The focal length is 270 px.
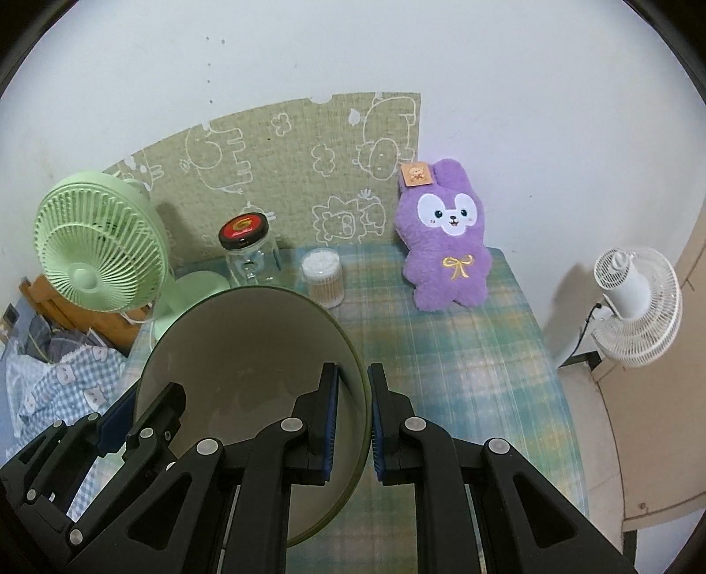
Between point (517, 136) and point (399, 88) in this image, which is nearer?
point (399, 88)

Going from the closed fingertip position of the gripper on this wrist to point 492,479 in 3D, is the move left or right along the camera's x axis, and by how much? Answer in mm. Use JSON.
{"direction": "right", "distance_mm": 36}

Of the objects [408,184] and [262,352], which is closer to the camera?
[262,352]

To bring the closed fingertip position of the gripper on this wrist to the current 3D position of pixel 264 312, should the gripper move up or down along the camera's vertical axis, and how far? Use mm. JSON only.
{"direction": "up", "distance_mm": 31}

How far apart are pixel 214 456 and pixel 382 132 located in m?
0.409

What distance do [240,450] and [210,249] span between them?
50.8 cm

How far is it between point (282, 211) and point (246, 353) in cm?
34.1

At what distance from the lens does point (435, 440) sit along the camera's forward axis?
0.226 feet

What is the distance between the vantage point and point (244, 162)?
1.192ft

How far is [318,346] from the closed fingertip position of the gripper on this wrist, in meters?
0.023

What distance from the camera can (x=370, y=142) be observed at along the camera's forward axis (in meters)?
0.349

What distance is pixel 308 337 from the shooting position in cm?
13.5

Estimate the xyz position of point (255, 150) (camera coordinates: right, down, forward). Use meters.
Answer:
(-0.146, -0.231, 0.350)

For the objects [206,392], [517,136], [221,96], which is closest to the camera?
[206,392]

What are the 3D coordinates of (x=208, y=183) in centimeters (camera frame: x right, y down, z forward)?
(-24.0, -20.1, 38.2)

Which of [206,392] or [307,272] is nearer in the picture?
[206,392]

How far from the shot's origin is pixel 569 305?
0.629 m

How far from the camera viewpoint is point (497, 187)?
0.392 metres

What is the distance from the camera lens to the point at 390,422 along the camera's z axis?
7.9 centimetres

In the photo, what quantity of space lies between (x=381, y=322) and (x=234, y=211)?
12.39 inches

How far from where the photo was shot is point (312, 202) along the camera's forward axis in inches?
16.73

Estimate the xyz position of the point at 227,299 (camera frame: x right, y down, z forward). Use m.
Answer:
(-0.068, -0.002, 0.140)

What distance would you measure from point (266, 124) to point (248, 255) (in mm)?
198

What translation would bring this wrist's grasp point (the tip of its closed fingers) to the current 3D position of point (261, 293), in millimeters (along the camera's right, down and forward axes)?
(-48, -41, 9)

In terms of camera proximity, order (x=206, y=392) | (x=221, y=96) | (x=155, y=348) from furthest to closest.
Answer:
1. (x=221, y=96)
2. (x=206, y=392)
3. (x=155, y=348)

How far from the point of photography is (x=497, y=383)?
30.2 centimetres

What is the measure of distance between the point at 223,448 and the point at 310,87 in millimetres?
400
